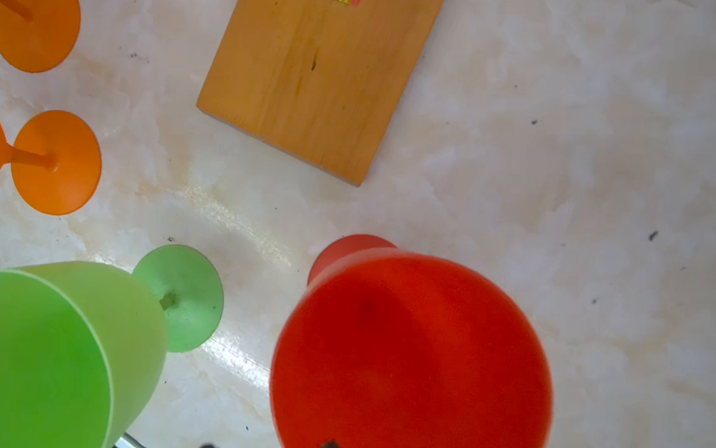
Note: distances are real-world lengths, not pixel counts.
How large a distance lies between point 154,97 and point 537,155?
0.265m

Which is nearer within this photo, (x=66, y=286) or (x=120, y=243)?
(x=66, y=286)

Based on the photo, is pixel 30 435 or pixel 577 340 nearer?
pixel 30 435

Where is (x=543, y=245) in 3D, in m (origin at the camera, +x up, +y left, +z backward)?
(-0.013, -0.116, -0.307)

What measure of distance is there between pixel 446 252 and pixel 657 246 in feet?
0.415

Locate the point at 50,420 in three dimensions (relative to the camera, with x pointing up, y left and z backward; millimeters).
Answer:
(-82, 135, -158)

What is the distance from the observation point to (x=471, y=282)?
0.138 m

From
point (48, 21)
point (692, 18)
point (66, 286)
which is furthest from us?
point (692, 18)

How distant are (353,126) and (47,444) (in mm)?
228

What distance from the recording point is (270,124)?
0.270 m

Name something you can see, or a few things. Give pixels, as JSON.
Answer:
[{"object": "red wine glass", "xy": [414, 392]}]

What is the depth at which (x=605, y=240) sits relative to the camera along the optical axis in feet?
1.017

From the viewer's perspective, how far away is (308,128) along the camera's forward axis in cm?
27.2

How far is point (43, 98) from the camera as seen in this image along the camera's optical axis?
275 millimetres

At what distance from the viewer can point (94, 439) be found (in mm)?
148

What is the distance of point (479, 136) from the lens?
11.87 inches

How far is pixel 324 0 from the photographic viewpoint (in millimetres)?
270

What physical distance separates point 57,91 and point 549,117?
347 millimetres
